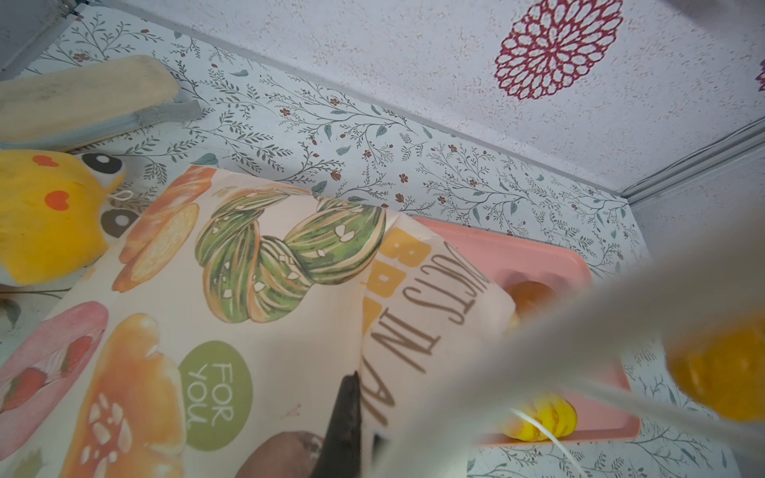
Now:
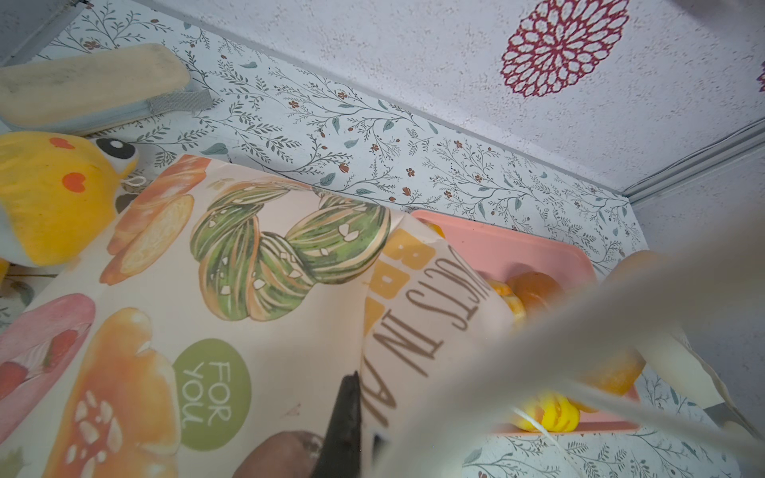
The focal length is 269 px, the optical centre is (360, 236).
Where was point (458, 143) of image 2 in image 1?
[452, 148]
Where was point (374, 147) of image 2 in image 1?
[367, 153]
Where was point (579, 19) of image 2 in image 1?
[572, 22]
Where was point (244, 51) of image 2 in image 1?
[235, 59]
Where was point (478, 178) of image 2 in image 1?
[473, 183]
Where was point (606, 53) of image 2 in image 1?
[601, 54]
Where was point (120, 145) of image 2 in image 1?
[106, 159]
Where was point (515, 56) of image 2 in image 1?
[509, 59]
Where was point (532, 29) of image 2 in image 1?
[525, 32]
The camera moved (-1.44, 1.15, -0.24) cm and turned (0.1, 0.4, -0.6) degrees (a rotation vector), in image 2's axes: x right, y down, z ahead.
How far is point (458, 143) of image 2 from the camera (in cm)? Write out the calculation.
Match in image 1: (452, 148)
Lens distortion: small
Without the rotation = (452, 148) rotated by (-0.1, -0.4, 0.6) degrees = (451, 150)
Parallax in x = 451 - 458 = -7 px, too small to triangulate
Depth: about 52.5 cm
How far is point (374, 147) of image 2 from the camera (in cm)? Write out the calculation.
Match in image 1: (367, 153)
Lens distortion: small
Without the rotation = (367, 153) rotated by (-0.1, -0.4, 0.6) degrees = (366, 154)
Parallax in x = 366 - 374 = -8 px, too small to triangulate
Depth: about 44.6 cm
